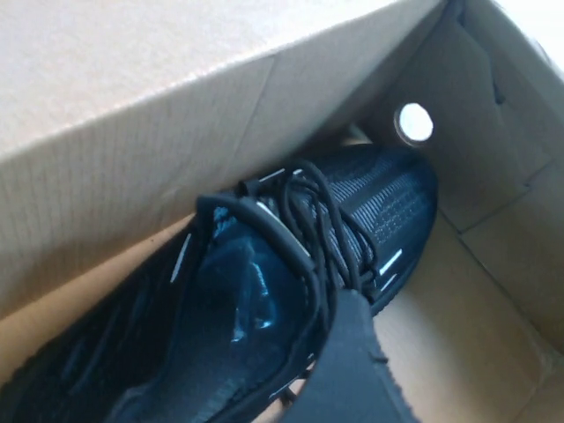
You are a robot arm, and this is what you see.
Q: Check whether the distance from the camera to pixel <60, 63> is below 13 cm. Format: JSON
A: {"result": false}
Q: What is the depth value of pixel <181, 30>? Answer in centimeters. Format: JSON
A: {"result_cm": 21.1}
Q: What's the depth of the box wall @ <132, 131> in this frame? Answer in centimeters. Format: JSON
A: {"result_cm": 18.7}
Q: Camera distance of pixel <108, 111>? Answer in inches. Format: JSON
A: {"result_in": 7.0}
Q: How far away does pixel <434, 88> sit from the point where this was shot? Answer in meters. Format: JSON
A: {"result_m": 0.303}
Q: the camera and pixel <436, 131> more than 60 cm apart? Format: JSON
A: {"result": false}
